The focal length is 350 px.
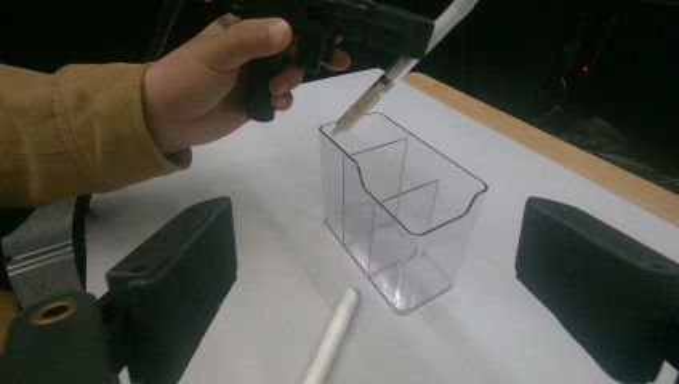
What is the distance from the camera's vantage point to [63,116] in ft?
0.80

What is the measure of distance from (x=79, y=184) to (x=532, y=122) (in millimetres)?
1939

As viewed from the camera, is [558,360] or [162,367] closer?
[162,367]

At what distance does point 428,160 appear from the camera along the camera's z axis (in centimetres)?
26.5

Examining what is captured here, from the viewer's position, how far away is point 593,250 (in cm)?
6.6

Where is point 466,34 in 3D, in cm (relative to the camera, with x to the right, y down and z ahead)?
(50.0, -61.9, 136.1)

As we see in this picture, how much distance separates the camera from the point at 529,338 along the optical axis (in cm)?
24.9

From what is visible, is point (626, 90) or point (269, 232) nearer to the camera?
point (269, 232)

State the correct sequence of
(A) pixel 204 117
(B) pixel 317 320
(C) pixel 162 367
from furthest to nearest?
(A) pixel 204 117 → (B) pixel 317 320 → (C) pixel 162 367

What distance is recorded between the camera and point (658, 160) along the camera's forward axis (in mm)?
1559

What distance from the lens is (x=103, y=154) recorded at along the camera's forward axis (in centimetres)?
25.8

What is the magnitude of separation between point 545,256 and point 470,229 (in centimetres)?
16.4

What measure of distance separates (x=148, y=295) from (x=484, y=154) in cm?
44.6

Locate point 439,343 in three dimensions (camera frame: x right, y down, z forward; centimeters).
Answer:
(7.1, 10.7, 24.6)

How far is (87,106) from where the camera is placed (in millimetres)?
248

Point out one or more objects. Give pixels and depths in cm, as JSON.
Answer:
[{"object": "pen", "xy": [385, 85], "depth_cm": 24.6}, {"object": "holder", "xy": [401, 232], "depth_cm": 21.7}]

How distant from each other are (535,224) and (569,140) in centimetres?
210.5

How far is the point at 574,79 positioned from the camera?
69.59 inches
